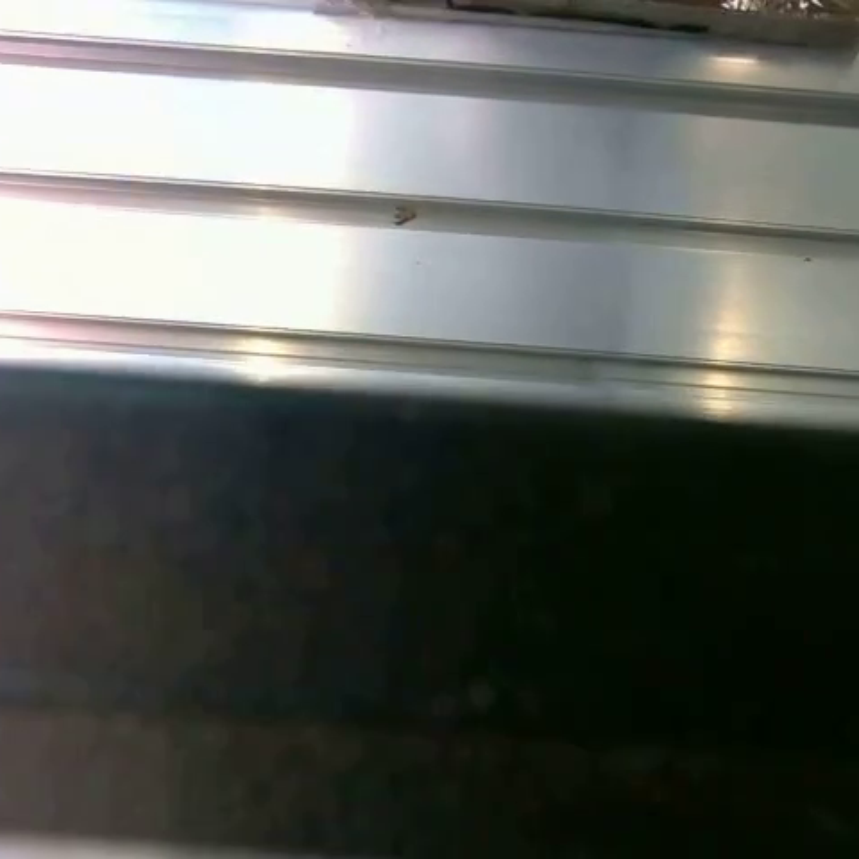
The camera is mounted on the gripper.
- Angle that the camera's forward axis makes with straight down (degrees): 6
